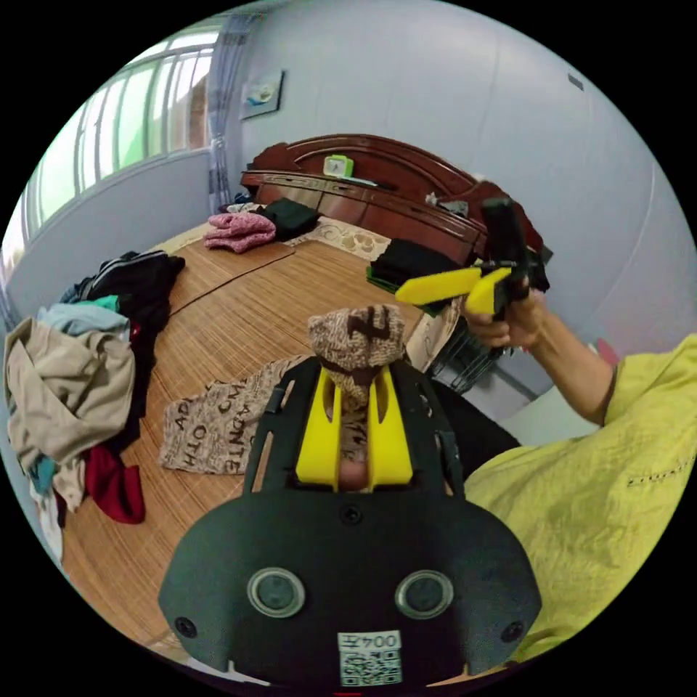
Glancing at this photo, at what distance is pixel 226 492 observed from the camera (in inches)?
13.34

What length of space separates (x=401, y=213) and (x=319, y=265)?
66.1cm

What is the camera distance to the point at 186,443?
1.235ft

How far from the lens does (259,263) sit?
3.041 ft

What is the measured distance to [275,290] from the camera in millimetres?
805

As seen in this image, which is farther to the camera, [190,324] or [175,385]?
[190,324]

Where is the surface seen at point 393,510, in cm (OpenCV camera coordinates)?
(1.2, 4.3, 4.7)

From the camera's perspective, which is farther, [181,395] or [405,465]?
[181,395]

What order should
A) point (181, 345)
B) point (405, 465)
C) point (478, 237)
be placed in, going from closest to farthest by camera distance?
1. point (405, 465)
2. point (181, 345)
3. point (478, 237)

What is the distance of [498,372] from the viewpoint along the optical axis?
5.479 ft

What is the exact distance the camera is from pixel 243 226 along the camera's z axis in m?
0.884

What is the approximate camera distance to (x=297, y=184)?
4.266ft

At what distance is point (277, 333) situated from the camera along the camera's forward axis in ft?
2.159

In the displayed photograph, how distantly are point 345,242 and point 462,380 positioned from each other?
4.113ft

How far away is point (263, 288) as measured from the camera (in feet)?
2.631

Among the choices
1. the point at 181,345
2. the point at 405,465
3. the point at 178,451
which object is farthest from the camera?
the point at 181,345

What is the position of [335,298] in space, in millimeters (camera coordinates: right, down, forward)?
(-71, -238, 835)

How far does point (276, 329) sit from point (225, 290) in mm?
356

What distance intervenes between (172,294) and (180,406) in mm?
634

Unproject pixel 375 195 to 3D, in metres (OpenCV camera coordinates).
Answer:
(0.155, -1.071, 1.116)

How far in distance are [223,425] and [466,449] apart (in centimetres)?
59.2

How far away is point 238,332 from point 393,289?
2.272ft
